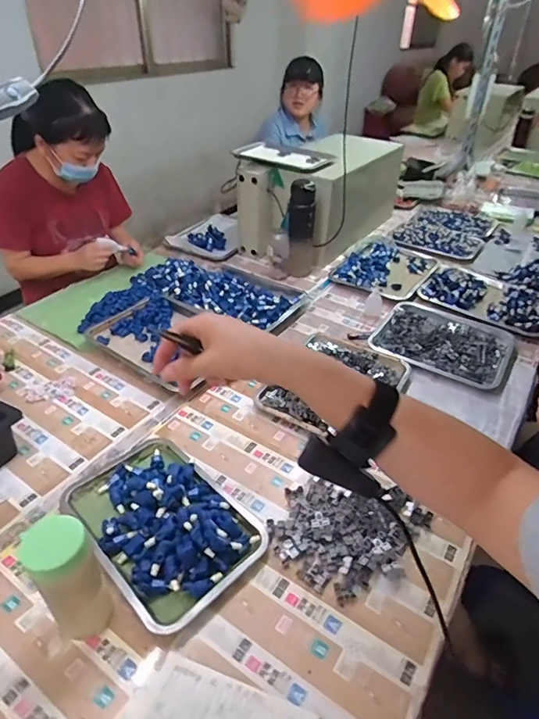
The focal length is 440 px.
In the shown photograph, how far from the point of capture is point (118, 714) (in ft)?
1.682

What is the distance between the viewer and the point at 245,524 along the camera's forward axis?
70.2cm

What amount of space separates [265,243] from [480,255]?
0.716m

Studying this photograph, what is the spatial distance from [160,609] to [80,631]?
103 mm

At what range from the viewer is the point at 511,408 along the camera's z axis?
3.016ft

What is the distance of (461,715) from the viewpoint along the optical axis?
962 mm

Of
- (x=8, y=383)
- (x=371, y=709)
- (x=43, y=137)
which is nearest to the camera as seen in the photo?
(x=371, y=709)

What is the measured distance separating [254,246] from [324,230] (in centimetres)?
23.4

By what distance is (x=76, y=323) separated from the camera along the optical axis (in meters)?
1.130

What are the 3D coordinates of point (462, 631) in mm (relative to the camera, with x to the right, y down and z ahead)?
(385, 543, 888)

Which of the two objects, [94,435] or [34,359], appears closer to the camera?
[94,435]

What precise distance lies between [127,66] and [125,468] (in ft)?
7.633

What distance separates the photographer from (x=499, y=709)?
93.4 cm

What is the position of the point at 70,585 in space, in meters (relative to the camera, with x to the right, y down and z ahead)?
(-0.231, 0.262, 0.515)

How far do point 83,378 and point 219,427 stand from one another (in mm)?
341

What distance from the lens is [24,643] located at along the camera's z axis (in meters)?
0.566

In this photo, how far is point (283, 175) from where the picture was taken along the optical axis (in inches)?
52.24

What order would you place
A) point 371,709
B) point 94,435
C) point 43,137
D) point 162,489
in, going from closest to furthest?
point 371,709
point 162,489
point 94,435
point 43,137

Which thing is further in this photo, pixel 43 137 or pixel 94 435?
pixel 43 137

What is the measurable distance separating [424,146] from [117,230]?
1.684 meters

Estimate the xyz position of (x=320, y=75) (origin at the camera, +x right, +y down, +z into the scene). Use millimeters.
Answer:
(205, -1136, 1776)

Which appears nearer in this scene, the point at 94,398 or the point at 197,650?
the point at 197,650

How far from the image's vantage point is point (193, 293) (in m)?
1.208
